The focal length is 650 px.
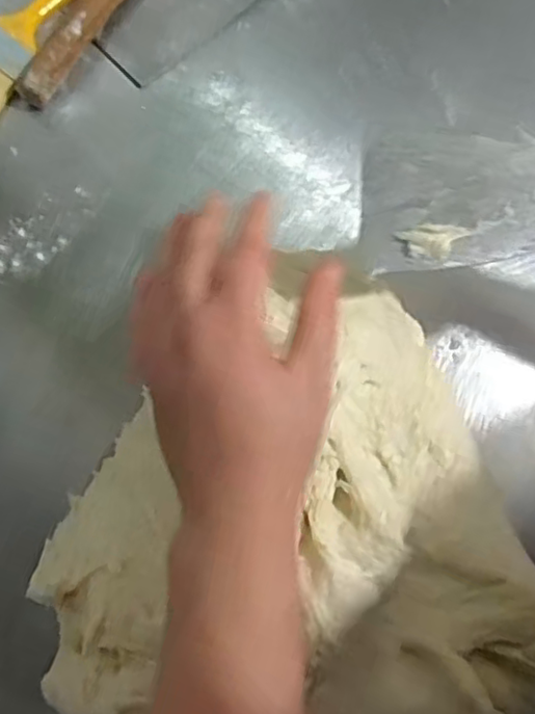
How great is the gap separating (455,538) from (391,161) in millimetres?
206

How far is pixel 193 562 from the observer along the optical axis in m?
0.25

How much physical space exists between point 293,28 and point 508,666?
450 mm

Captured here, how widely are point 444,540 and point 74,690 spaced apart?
0.20m

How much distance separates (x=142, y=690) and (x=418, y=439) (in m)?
0.20

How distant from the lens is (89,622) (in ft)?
1.02

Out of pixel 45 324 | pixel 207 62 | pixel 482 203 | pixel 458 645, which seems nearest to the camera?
pixel 482 203

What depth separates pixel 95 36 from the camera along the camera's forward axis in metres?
0.48

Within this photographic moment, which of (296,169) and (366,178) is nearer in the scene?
(366,178)

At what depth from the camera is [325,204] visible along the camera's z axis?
1.534 feet

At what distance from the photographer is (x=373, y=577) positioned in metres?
0.32

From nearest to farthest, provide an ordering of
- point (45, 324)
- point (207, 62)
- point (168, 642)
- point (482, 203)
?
point (168, 642)
point (482, 203)
point (45, 324)
point (207, 62)

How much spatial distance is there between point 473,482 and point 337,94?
30.0 centimetres

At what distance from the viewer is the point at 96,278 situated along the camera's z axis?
44.5 centimetres

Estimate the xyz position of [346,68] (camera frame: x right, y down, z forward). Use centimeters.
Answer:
(6.1, -23.0, 50.4)

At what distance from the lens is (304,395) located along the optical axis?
0.26 meters

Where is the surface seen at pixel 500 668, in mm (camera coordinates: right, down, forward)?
(121, 163, 379)

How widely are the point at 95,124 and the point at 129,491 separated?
0.912 ft

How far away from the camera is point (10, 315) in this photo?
435 mm

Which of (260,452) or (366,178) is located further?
(366,178)

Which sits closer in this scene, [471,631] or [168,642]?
[168,642]

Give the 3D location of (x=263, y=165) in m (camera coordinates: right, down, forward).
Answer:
(-0.004, -0.142, 0.470)

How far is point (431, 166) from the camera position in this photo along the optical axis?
0.31 m
